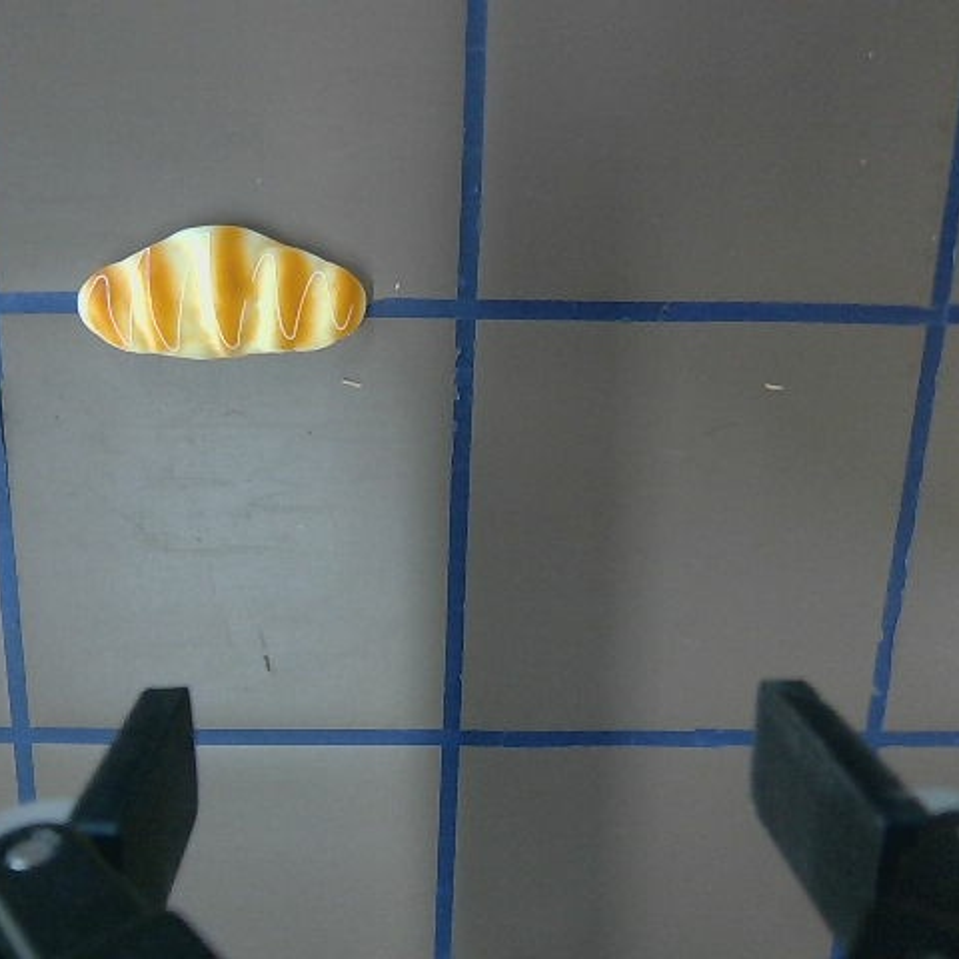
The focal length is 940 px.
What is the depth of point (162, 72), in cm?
43.9
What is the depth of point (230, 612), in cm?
50.6
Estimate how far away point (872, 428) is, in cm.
48.5
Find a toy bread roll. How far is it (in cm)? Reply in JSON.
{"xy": [224, 294], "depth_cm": 43.1}
